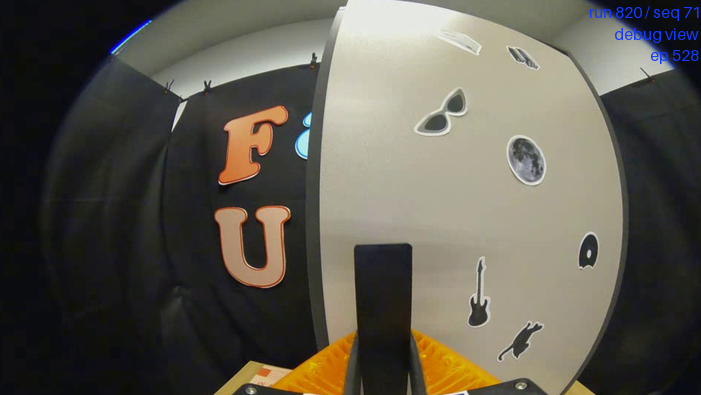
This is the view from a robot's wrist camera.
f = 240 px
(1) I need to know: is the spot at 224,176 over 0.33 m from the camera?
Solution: Yes.
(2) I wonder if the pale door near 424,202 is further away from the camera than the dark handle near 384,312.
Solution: Yes.
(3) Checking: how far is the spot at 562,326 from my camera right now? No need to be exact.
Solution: 0.13 m.
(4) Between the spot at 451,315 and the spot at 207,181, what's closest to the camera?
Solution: The spot at 451,315.
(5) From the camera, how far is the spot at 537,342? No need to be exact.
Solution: 0.13 m.
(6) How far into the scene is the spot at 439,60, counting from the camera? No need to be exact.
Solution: 0.17 m.
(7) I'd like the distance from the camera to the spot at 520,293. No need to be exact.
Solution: 0.14 m.
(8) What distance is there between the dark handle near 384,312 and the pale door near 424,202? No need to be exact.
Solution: 0.08 m.
